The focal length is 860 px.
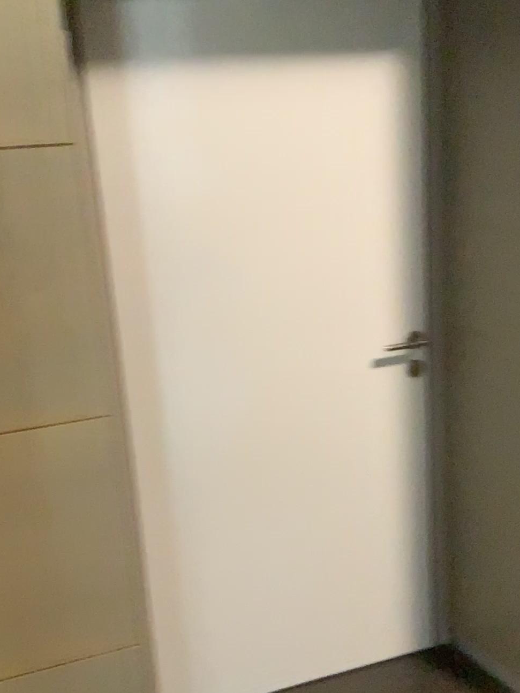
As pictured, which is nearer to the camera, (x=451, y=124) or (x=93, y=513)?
(x=93, y=513)

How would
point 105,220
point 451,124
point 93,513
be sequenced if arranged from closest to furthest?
point 93,513 → point 105,220 → point 451,124

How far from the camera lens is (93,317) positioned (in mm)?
1618

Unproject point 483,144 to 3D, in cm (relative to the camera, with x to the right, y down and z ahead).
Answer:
(58, -52, 223)

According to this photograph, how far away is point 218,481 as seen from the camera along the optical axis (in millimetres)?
2302

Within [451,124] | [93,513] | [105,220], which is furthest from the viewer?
[451,124]

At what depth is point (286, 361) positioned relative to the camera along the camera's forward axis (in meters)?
2.30

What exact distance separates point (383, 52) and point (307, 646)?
1671mm

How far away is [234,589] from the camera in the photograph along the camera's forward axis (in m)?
2.38

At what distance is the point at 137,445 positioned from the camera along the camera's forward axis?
2.21 metres

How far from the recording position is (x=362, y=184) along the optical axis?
2272mm

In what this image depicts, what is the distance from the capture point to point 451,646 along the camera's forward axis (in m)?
2.64

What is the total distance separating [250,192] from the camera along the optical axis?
2.18 meters

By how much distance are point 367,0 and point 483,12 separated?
0.29m

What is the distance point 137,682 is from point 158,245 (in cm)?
102

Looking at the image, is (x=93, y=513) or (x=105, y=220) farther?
(x=105, y=220)

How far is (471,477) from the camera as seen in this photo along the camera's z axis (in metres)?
2.48

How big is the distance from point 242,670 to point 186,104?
61.6 inches

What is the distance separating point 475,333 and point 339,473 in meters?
0.55

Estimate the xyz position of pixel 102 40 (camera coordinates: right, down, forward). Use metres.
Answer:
(-0.36, -0.69, 1.99)

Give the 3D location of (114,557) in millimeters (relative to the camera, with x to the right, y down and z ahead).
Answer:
(-295, 428, 1712)

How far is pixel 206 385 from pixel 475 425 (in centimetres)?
79

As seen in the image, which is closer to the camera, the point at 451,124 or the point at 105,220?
the point at 105,220
